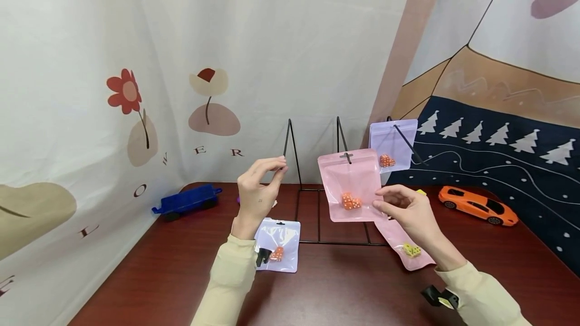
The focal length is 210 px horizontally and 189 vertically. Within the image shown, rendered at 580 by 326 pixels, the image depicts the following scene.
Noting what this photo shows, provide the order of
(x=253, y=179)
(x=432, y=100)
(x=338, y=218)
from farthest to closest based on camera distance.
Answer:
(x=432, y=100)
(x=338, y=218)
(x=253, y=179)

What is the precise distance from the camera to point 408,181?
68.7cm

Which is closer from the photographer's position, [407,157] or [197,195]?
[407,157]

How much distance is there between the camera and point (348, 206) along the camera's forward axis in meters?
0.393

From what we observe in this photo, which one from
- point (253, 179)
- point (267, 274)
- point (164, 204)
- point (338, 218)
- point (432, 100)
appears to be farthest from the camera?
point (164, 204)

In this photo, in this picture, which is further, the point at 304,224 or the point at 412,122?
the point at 304,224

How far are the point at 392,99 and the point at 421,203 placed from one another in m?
0.295

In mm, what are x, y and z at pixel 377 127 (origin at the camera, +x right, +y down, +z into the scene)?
(177, -86, 474)

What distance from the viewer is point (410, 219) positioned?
0.342 meters

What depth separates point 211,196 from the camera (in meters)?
0.642

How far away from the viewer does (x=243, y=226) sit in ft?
1.163

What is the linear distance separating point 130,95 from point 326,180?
1.408 ft

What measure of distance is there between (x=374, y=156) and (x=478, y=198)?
1.381 ft

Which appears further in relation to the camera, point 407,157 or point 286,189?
point 286,189

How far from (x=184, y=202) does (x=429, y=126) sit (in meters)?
0.722

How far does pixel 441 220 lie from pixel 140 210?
30.93 inches

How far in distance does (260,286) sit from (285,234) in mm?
134

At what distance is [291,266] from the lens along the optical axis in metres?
0.476

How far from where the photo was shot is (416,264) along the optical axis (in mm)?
461

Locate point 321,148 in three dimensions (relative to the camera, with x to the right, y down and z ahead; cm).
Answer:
(6.8, -4.4, 61.7)

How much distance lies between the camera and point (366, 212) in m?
0.395

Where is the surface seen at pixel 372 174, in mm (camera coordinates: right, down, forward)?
(133, 24, 380)

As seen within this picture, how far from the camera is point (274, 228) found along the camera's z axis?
21.89 inches
